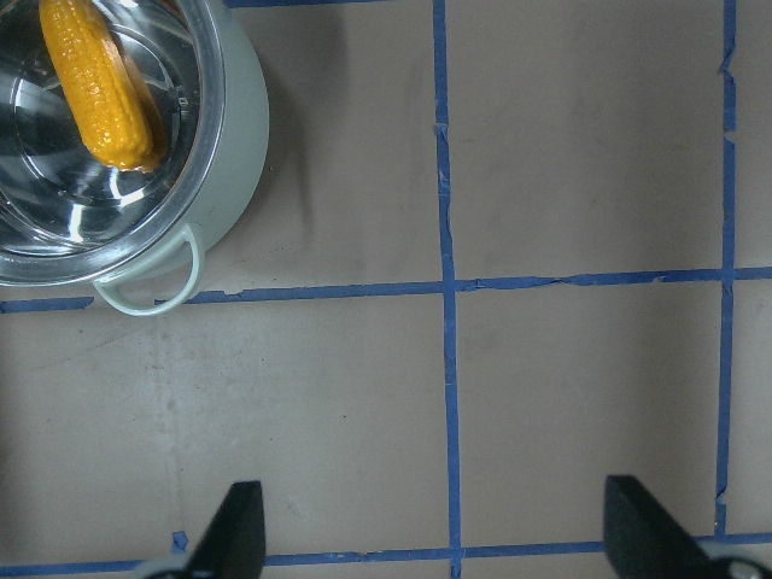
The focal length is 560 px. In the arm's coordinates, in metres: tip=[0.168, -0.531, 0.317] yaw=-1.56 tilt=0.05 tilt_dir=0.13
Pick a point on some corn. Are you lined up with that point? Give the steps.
Corn: pixel (100, 91)
Spot straight below the gripper: (406, 342)
Gap right in the image ≈ -0.203 m
Gap up in the image ≈ 0.185 m
Image right, in the arm's axes = (cos(yaw), sin(yaw)) = (cos(-1.56), sin(-1.56)) = (0.011, -1.000)
Image up, in the arm's axes = (-sin(yaw), cos(yaw)) = (1.000, 0.011)
Move = gap right · image right + gap up · image up = -0.203 · (0.011, -1.000) + 0.185 · (1.000, 0.011) = (0.183, 0.205) m
Goal = tip + move = (0.168, -0.531) + (0.183, 0.205) = (0.351, -0.326) m
Length of the move = √(0.183² + 0.205²) = 0.275 m
Lined up (within 0.02 m)? 0.275 ≥ 0.02, so no
